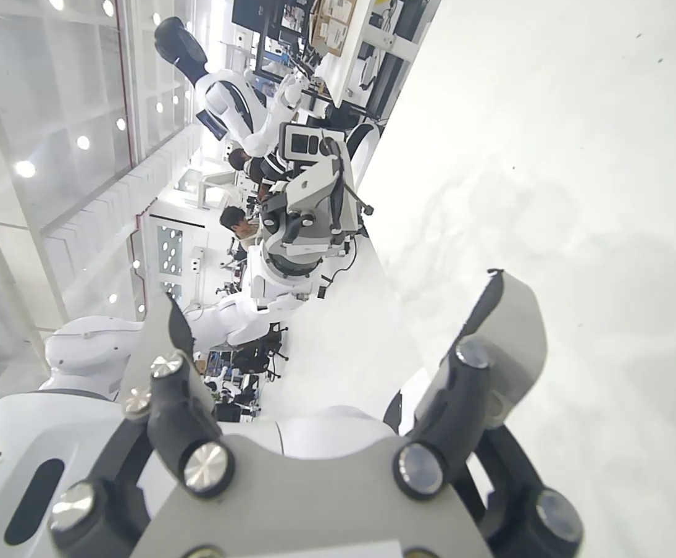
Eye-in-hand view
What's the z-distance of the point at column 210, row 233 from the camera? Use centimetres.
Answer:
522.7cm
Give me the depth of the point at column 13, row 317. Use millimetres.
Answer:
3392mm
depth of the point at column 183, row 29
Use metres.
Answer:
1.366m
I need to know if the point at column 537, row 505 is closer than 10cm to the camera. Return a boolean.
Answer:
True
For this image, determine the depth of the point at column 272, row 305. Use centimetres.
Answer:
39.0cm
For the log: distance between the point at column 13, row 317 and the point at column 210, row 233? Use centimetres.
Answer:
295.9cm
